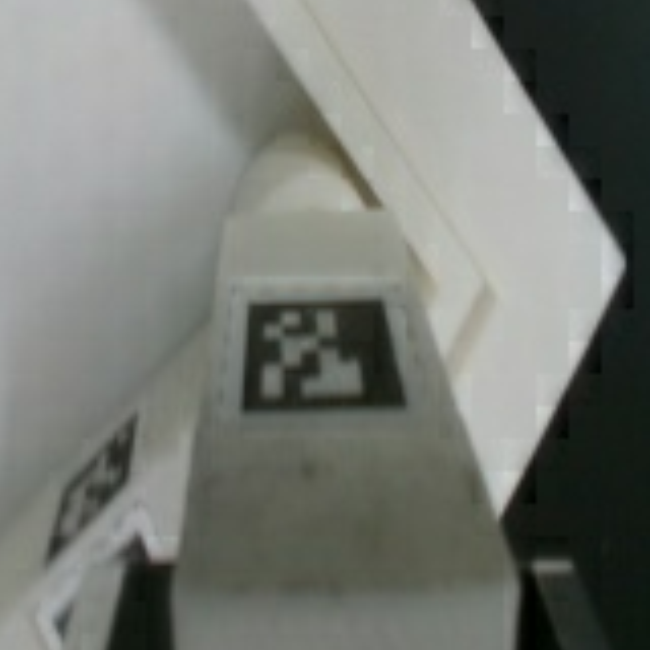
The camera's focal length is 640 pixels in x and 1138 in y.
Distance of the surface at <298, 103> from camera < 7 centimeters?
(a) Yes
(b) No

b

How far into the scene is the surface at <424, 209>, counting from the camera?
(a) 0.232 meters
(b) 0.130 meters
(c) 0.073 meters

b

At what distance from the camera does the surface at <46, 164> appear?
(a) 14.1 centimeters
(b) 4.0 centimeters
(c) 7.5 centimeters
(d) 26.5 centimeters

a

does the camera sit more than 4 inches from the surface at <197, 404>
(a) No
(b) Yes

b

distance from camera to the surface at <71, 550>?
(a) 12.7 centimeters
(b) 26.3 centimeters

a

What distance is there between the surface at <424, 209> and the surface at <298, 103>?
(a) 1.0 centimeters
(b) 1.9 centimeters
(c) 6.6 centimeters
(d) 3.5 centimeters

d

